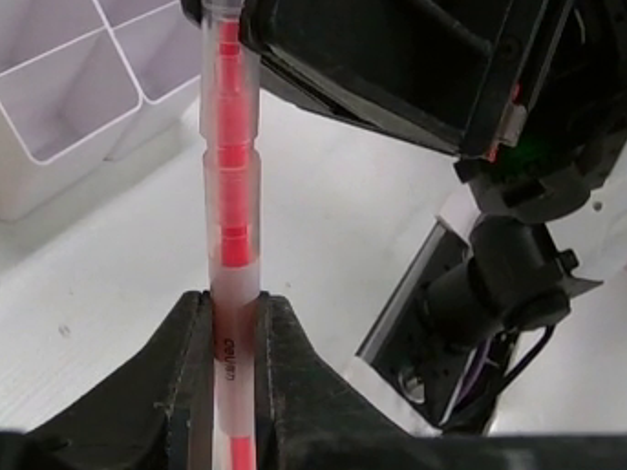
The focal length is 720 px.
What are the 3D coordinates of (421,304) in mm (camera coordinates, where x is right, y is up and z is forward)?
(89, -58, 603)

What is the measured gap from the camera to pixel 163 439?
7.4 centimetres

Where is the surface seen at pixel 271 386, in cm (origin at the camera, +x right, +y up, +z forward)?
(-0.6, -2.0, 9.4)

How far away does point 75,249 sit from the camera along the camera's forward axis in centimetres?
44.7

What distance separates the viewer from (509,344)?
64.9 cm

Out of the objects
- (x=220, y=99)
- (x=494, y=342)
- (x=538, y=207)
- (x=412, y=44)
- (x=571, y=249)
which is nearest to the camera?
(x=220, y=99)

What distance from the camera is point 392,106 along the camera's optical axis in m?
0.153

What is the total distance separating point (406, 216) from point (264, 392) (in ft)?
1.921

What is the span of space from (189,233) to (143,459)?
1.499 feet

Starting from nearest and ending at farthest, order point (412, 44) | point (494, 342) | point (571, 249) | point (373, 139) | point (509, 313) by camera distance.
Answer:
point (412, 44)
point (571, 249)
point (509, 313)
point (494, 342)
point (373, 139)

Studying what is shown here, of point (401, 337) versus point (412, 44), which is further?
point (401, 337)

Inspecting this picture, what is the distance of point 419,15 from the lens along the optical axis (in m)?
0.153

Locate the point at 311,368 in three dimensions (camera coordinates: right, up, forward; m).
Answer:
(0.000, -0.019, 0.101)

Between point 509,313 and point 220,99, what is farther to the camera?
point 509,313

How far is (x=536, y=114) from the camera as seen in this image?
29.0 cm

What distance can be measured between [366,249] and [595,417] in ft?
0.906

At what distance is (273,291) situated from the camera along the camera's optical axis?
529 millimetres

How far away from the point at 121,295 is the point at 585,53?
0.306m

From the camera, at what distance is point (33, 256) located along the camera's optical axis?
16.83 inches

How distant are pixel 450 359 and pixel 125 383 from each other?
52.5 centimetres

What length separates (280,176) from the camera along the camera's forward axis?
1.950ft
